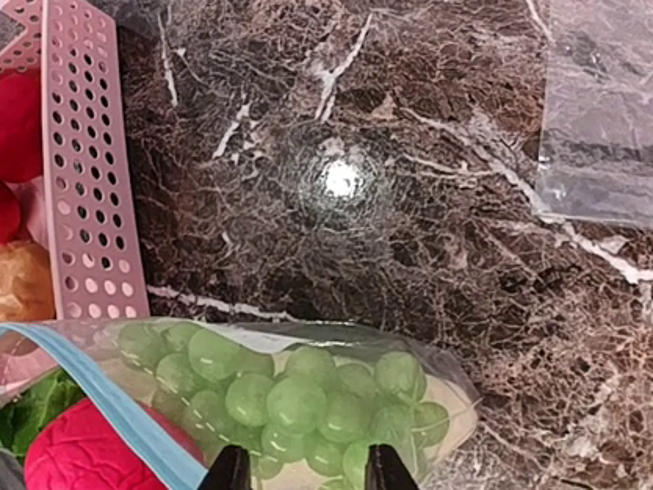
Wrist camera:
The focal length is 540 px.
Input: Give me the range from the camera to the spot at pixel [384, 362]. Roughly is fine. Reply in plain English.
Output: I'd say 190 millimetres.
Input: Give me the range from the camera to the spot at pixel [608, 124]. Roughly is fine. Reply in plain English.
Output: I'd say 232 millimetres.
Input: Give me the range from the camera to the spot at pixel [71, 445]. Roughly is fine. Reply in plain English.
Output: I'd say 155 millimetres.
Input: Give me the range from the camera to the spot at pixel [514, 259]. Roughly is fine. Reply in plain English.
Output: I'd say 247 millimetres.
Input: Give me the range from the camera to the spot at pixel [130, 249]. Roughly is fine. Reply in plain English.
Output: I'd say 325 millimetres.
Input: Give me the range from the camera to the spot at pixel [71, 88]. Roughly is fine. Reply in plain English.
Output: I'd say 309 millimetres.
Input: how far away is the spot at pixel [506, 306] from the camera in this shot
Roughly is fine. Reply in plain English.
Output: It's about 246 millimetres away.
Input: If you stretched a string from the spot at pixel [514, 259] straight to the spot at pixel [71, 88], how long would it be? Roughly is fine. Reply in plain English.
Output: I'd say 283 millimetres.
